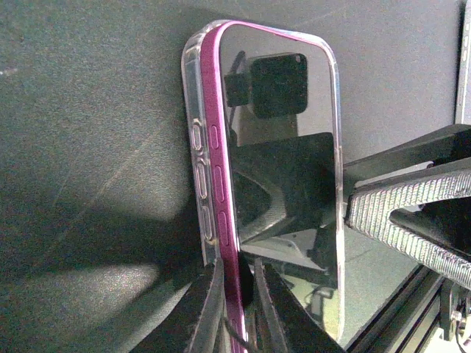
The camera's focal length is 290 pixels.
What lateral and vertical jog brings the TCP onto the line toward the phone at (262,98)? Give it in cm. Round it.
1 cm to the right and 5 cm up
The phone at (262,98) — how far ahead of the fingertips along the approach axis? Give it in cm. Round it.
About 2 cm
